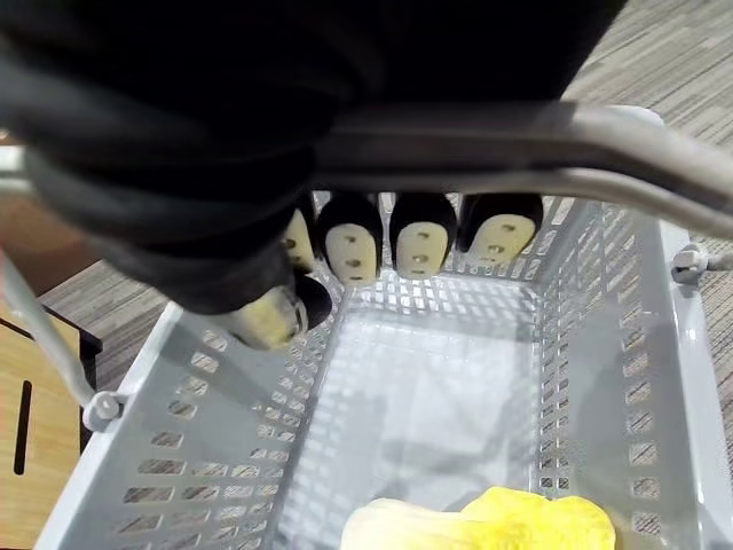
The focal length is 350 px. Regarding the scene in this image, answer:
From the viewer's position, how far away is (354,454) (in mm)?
328

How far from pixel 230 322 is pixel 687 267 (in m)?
0.190

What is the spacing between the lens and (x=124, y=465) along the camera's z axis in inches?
6.38

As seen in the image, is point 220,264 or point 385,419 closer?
point 220,264

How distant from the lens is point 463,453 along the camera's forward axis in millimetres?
316

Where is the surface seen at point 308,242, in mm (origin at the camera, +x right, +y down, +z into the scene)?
(-13, -13, 93)

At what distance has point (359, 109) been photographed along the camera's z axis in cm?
6.6

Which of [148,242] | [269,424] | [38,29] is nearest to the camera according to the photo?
[38,29]

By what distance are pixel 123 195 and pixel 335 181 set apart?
40 millimetres

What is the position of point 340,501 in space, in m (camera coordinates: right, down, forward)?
(-0.015, 0.192, 0.311)

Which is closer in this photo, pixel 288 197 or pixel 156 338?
pixel 288 197

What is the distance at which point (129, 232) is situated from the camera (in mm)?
57

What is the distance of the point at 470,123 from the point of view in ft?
0.217

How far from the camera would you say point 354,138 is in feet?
0.226

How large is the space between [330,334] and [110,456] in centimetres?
23.8

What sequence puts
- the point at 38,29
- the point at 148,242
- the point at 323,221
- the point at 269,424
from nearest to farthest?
the point at 38,29
the point at 148,242
the point at 323,221
the point at 269,424

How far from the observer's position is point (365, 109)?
6.7 cm

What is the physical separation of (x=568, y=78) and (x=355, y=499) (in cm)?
33.9

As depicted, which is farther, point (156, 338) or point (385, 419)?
point (385, 419)

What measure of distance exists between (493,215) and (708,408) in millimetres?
133

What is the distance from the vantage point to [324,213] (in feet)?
0.282

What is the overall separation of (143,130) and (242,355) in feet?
0.664

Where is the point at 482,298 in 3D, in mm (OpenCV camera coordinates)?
(137, 11, 378)
